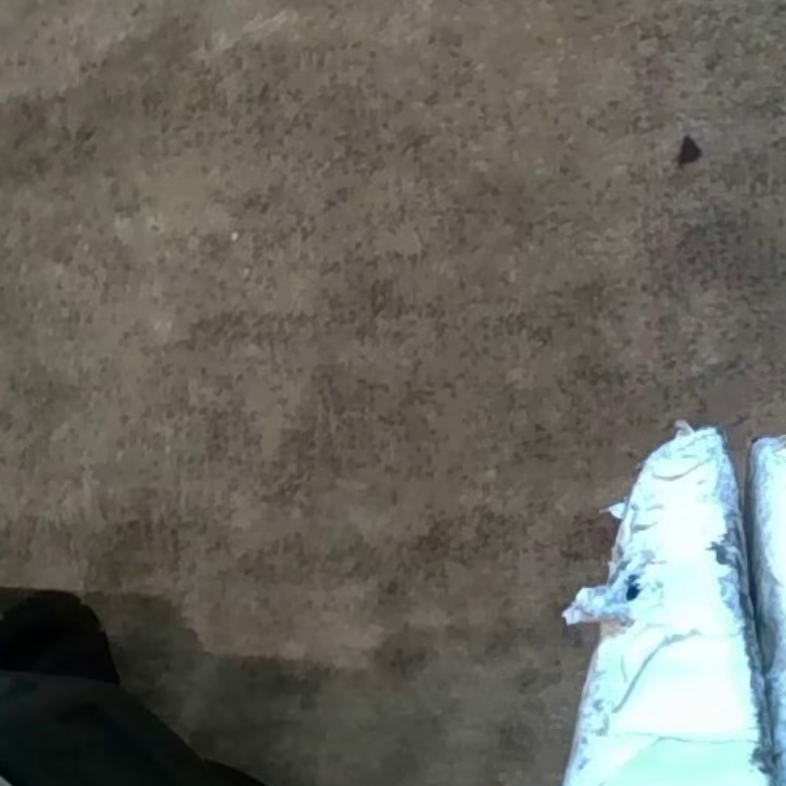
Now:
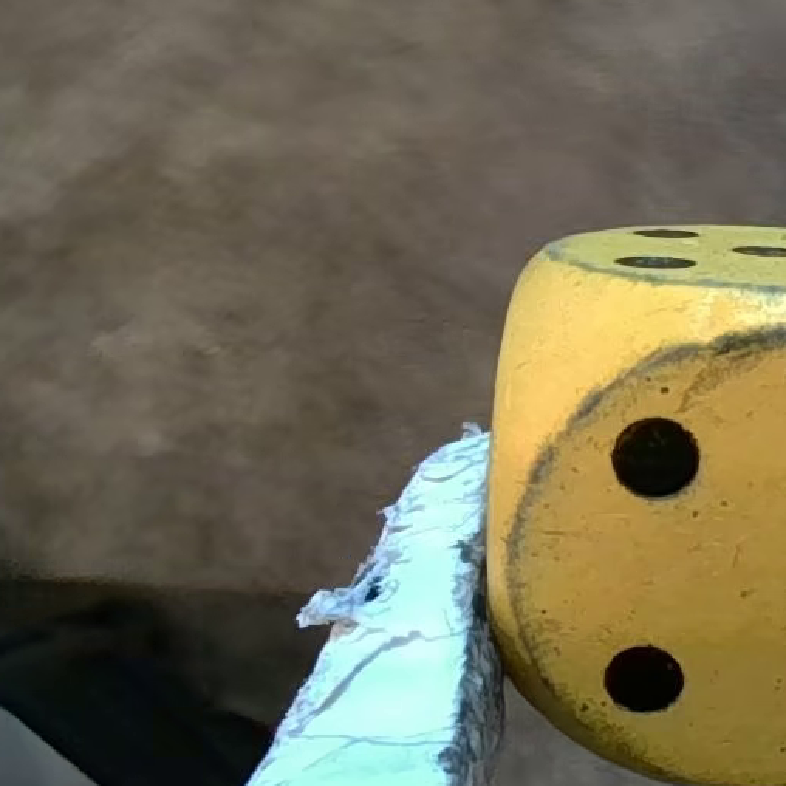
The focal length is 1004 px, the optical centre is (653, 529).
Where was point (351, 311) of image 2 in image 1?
[375, 200]
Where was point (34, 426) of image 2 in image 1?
[43, 310]
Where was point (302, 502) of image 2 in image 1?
[315, 395]
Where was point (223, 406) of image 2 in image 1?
[239, 293]
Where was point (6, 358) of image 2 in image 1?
[19, 239]
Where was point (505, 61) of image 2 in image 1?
out of view
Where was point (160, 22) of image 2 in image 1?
out of view
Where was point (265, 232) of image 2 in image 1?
[291, 118]
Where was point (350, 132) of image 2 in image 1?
[382, 19]
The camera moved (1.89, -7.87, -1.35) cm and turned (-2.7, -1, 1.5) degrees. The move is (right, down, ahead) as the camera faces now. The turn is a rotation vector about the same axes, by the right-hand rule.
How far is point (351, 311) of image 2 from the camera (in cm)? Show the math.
In image 1: (375, 200)
Lens distortion: small
Corrected for the turn = (375, 200) rotated by (2.7, 1, -1.5) degrees = (380, 156)
Disparity in y = 156 - 311 = -155 px
Pixels from centre = 156 - 529 = -373 px
Depth = (focal length * move down - pixels from centre * move ahead) / disparity = (1004 * (-7.87) - (-373) * (-1.35)) / (-155) = (-7901.48 - 503.55) / (-155) = -8405.03 / (-155) = 54.2 cm
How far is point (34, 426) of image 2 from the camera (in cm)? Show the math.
In image 1: (43, 310)
Lens distortion: small
Corrected for the turn = (43, 310) rotated by (2.7, 1, -1.5) degrees = (54, 278)
Disparity in y = 278 - 426 = -148 px
Pixels from centre = 278 - 529 = -251 px
Depth = (focal length * move down - pixels from centre * move ahead) / disparity = (1004 * (-7.87) - (-251) * (-1.35)) / (-148) = (-7901.48 - 338.85) / (-148) = -8240.33 / (-148) = 55.7 cm
